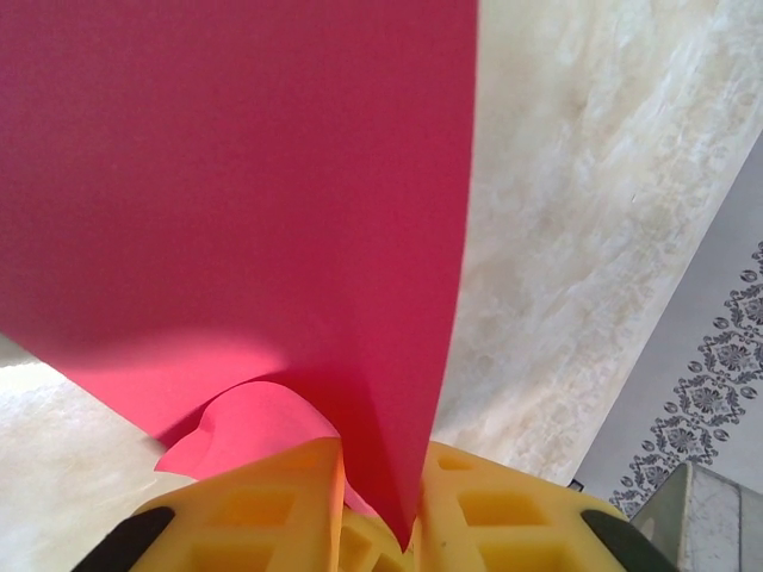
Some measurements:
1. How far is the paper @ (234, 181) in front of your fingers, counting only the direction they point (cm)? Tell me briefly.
About 2.5 cm.
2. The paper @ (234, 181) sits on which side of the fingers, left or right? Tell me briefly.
Confirmed: left.
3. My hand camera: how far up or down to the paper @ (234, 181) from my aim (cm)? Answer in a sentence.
That's 5.0 cm up, gripper frame.
